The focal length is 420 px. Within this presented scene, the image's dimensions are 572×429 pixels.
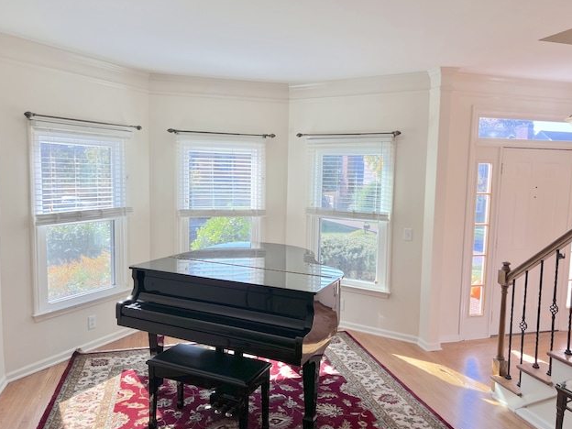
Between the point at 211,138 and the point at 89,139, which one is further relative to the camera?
the point at 211,138

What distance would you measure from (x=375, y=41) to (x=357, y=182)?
62.2 inches

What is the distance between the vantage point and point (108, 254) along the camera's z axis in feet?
13.2

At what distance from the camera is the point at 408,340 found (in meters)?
4.20

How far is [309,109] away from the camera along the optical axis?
4.54 m

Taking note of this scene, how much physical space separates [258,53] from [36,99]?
179 cm

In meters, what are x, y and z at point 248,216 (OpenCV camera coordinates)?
(-0.41, 0.02, 4.62)

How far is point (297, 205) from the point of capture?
468cm

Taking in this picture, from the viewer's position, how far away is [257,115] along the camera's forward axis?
4583 mm

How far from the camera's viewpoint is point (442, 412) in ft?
9.56

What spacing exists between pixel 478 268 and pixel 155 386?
3.28 m

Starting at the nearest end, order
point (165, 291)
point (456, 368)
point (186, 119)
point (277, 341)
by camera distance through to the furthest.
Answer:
point (277, 341), point (165, 291), point (456, 368), point (186, 119)

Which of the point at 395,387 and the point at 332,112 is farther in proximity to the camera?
the point at 332,112

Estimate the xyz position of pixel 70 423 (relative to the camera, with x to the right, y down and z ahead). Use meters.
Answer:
(-1.37, 1.32, 2.68)

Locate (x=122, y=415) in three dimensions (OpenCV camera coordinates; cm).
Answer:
(-107, 132, 276)

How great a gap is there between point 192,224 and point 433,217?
2.44 metres

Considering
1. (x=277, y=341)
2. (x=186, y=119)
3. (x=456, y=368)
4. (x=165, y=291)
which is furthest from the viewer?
(x=186, y=119)

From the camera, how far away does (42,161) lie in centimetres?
341

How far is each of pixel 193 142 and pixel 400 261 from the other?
2.44 meters

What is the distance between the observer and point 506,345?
4.17 metres

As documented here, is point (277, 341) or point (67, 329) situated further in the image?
point (67, 329)

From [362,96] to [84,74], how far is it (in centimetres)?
259

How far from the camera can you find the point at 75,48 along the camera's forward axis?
338cm
